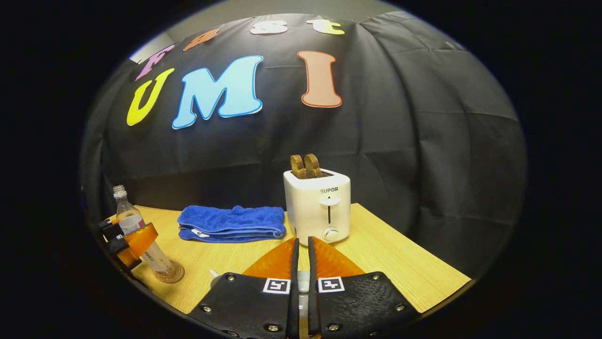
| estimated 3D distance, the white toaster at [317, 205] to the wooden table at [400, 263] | 20 cm |
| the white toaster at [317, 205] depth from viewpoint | 26 cm |
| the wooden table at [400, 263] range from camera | 17 cm |
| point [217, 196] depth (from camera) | 44 cm |
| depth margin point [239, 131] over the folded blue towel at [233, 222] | 7 cm |
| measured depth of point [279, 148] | 45 cm |
